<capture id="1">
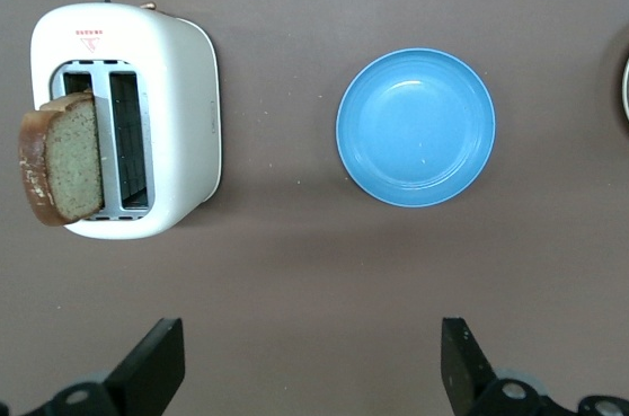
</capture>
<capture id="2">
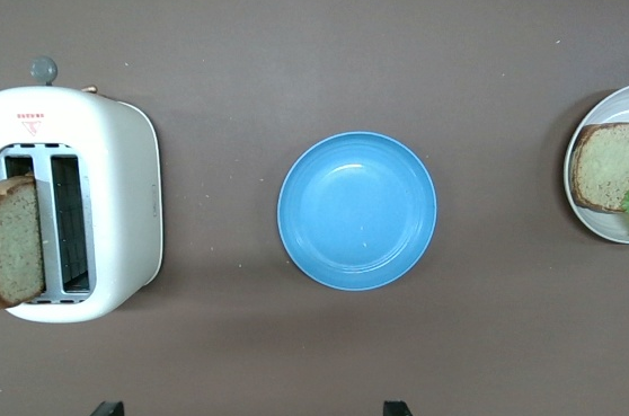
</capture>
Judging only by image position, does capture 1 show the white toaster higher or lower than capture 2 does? higher
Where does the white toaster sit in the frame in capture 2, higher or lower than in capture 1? lower
